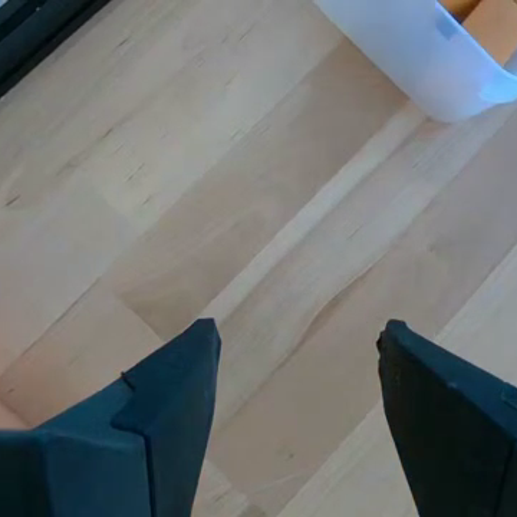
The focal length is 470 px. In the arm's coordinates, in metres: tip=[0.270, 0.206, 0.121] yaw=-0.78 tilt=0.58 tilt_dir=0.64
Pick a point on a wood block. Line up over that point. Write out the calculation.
Wood block: pixel (499, 23)
Where the gripper would land: (253, 359)
Gap right in the image ~ 0.129 m
Gap up in the image ~ 0.174 m
Image right, in the arm's axes = (cos(yaw), sin(yaw)) = (cos(-0.78), sin(-0.78)) = (0.711, -0.703)
Image up, in the arm's axes = (-sin(yaw), cos(yaw)) = (0.703, 0.711)
Move = gap right * image right + gap up * image up = 0.129 * (0.711, -0.703) + 0.174 * (0.703, 0.711) = (0.214, 0.033) m
Target = tip + move = (0.270, 0.206) + (0.214, 0.033) = (0.484, 0.239) m
Length of the move = sqrt(0.214**2 + 0.033**2) = 0.217 m
Lined up already (within 0.02 m)? 0.217 >= 0.02, so no
